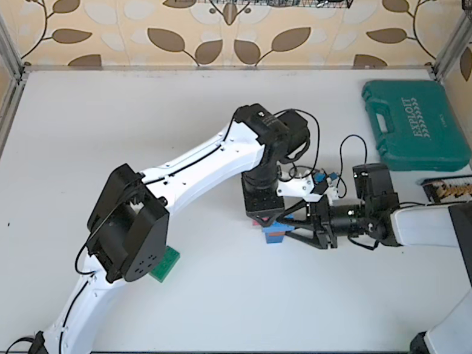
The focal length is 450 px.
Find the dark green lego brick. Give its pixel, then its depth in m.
(169, 258), 0.882 m
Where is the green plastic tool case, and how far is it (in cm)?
(416, 126), 103.6 cm
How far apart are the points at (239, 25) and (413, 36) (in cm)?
46.4
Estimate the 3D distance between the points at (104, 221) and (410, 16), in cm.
94.6
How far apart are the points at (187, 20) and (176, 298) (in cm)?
65.7
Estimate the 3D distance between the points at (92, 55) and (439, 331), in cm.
100.2
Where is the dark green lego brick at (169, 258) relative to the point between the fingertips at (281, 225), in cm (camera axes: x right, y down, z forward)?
-22.1, 6.4, -0.1
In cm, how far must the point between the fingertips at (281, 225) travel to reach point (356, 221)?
14.8
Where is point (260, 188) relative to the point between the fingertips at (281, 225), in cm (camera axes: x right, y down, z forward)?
-5.9, -9.6, -13.7
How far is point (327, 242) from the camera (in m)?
0.841
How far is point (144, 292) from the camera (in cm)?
88.8
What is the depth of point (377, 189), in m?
0.782
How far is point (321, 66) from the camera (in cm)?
125.5
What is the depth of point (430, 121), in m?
1.045
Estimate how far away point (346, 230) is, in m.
0.817
